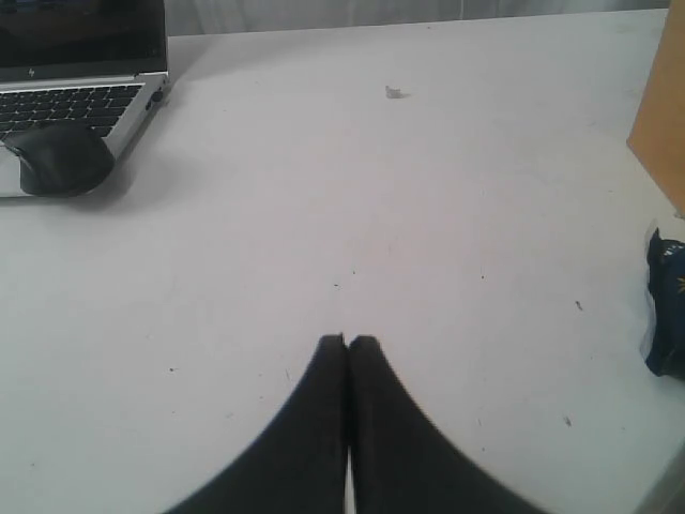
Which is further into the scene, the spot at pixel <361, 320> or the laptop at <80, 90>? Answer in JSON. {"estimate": "laptop at <80, 90>"}
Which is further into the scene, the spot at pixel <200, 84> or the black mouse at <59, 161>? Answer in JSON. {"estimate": "spot at pixel <200, 84>"}
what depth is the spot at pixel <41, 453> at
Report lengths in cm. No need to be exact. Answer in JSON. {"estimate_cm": 25}
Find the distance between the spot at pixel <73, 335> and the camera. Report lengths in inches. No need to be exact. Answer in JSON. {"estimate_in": 12}
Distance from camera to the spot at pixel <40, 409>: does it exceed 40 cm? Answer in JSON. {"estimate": false}
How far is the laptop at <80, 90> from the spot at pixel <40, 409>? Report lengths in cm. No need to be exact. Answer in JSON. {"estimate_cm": 34}
